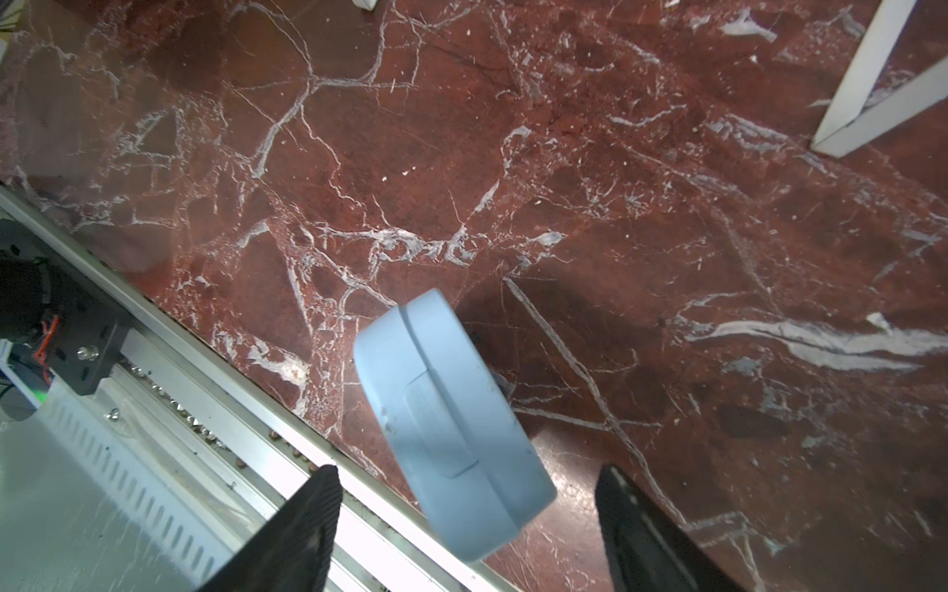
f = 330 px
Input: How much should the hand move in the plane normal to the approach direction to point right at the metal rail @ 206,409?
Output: Left by 7.6 in / down by 3.7 in.
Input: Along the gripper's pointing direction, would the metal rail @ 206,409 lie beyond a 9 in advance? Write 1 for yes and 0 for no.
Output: 0
